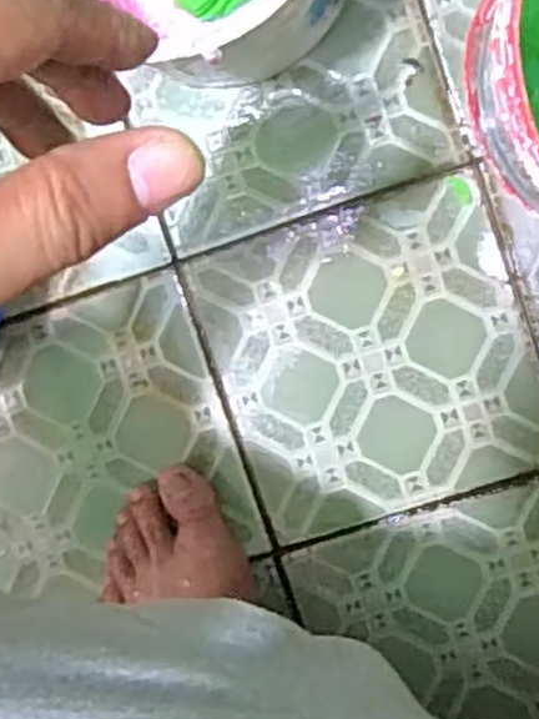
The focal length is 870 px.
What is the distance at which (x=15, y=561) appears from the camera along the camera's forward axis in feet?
2.10

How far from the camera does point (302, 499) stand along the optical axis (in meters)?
0.60

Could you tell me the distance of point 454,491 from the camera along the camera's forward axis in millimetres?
575

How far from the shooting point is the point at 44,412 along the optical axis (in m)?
0.61

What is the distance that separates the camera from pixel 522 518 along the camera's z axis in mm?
574

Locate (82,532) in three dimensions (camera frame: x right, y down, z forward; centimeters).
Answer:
(-12.6, 11.5, 62.1)

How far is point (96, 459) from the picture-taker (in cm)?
61.1

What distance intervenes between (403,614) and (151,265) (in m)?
0.29

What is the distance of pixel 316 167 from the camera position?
542mm

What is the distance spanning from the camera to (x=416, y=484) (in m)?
0.58

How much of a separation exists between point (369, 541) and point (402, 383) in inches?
4.29

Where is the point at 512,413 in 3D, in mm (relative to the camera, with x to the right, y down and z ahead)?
(157, 34, 559)

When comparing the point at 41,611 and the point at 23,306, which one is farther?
the point at 23,306

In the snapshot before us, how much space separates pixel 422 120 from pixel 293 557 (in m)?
0.30

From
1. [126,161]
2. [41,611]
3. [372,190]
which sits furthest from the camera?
[372,190]

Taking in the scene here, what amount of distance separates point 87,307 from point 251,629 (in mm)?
272

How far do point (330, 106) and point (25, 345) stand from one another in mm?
261

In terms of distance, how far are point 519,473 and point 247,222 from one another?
24.0 centimetres

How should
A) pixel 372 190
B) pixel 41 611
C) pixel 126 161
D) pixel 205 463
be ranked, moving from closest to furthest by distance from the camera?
pixel 126 161 → pixel 41 611 → pixel 372 190 → pixel 205 463

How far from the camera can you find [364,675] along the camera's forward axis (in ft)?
1.42

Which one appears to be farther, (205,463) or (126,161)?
(205,463)

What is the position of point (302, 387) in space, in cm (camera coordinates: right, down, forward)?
(2.3, 1.7, 57.7)

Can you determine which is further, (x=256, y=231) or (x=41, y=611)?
(x=256, y=231)
